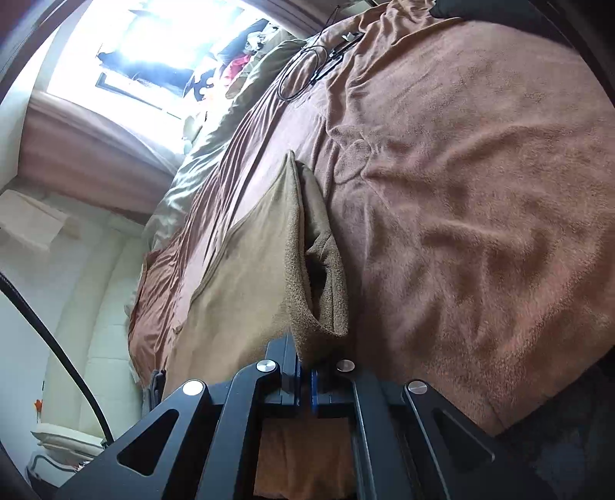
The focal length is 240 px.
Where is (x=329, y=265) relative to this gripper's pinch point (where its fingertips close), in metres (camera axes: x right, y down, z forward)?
(0.012, -0.034, 0.003)

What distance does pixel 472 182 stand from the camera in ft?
0.305

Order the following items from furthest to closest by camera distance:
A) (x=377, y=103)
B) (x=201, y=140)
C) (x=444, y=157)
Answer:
1. (x=201, y=140)
2. (x=377, y=103)
3. (x=444, y=157)

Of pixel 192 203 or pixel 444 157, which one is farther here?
pixel 192 203

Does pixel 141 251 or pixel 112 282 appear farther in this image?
pixel 141 251

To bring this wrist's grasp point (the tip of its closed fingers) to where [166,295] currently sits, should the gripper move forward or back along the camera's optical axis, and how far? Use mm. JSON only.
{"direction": "forward", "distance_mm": 792}

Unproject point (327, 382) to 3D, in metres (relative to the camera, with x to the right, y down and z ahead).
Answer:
(0.008, 0.043, 0.079)

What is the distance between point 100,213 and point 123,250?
0.449 meters

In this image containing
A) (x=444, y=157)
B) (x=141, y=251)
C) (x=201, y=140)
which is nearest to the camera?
(x=444, y=157)

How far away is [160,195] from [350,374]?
75.23 inches

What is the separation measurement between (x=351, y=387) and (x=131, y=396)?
137.0 centimetres

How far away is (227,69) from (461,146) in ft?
6.054

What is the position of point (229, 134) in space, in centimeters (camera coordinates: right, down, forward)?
(-37.0, -60.7, 103.2)

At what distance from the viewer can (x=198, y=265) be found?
0.648 meters

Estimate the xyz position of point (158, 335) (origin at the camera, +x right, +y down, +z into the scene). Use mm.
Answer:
(-594, 303, 822)

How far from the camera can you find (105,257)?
1322mm

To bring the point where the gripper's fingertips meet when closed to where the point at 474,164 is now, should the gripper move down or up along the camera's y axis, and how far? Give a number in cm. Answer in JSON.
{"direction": "up", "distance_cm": 8.4}

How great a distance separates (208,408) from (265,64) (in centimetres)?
123.6

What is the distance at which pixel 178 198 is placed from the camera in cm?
111.1

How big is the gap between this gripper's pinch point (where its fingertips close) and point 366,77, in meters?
0.287

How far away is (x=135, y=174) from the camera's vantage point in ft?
4.506

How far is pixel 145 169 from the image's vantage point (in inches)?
54.24

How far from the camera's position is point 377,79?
0.208 metres

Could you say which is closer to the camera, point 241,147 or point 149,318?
point 241,147

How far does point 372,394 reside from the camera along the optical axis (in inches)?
2.64

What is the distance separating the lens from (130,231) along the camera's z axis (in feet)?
5.232

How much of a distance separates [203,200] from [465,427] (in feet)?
3.013
